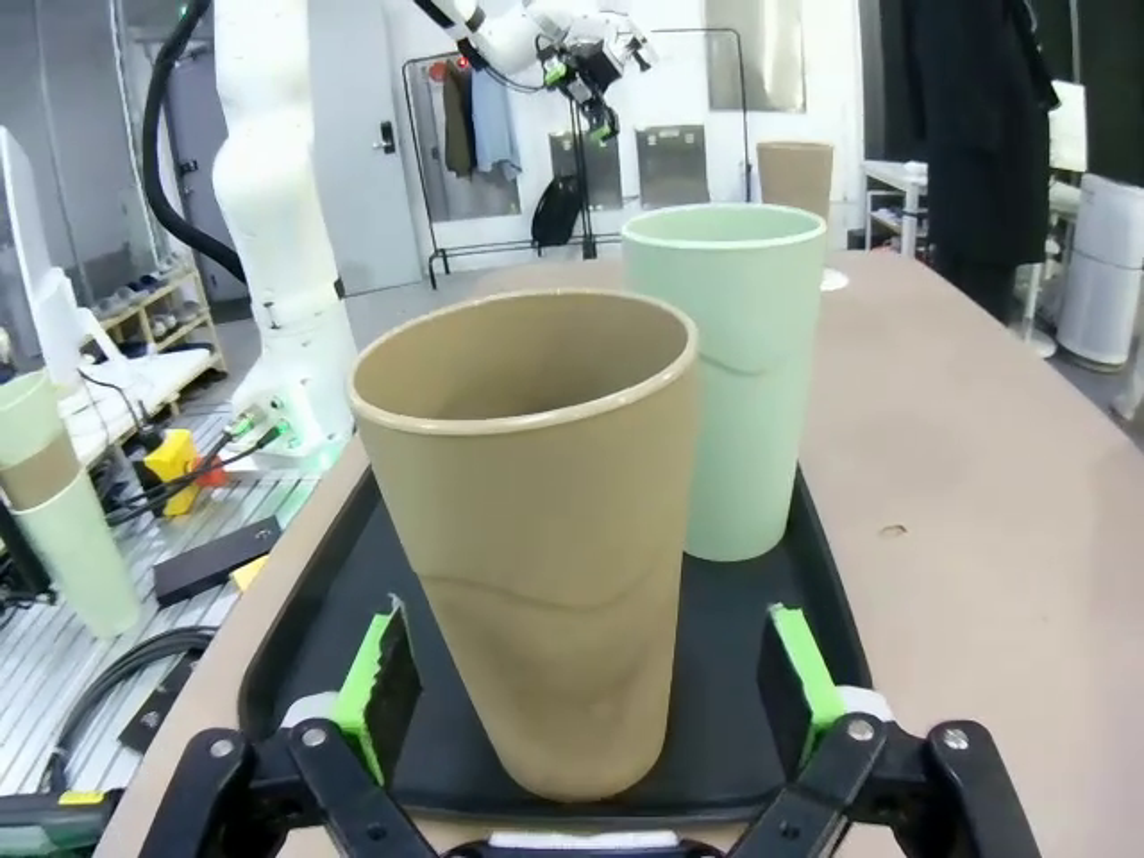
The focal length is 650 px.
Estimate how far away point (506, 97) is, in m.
3.364
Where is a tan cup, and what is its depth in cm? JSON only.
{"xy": [529, 419], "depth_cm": 11.8}
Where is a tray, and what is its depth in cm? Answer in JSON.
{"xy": [717, 773], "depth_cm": 20.9}
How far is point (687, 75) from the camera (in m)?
3.353
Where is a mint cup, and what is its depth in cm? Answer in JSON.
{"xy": [740, 267], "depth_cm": 22.3}
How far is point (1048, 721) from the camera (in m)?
0.199
